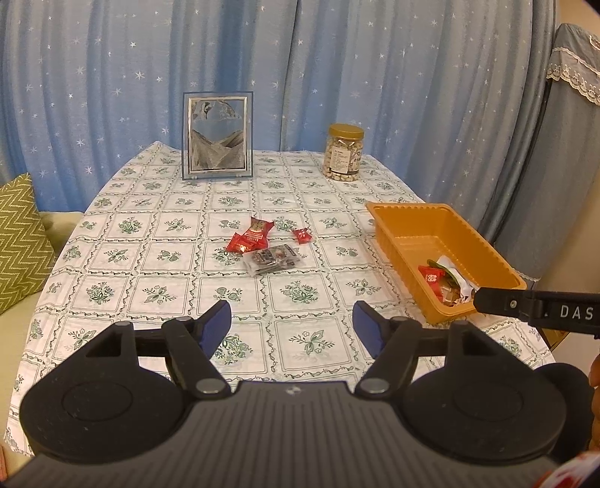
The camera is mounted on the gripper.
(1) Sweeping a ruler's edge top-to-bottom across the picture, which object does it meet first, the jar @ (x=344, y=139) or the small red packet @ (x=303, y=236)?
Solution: the jar
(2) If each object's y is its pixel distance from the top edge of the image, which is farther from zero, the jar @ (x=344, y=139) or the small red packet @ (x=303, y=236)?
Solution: the small red packet
